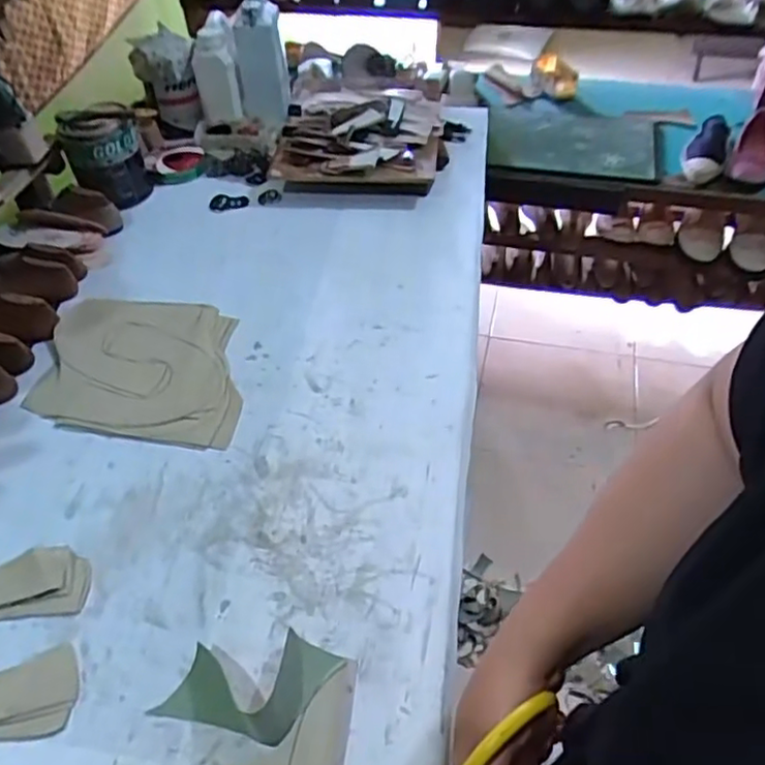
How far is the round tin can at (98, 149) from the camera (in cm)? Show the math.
Endpoints: (94, 106), (120, 209)
Physical size ~ 16.4 cm
Apparent size = sqrt((120 - 94)**2 + (209 - 106)**2) = 106 px
Focal length ~ 670 px
Distance = focal length * physical size / apparent size = 670 * 16.4 / 106 = 103.7 cm
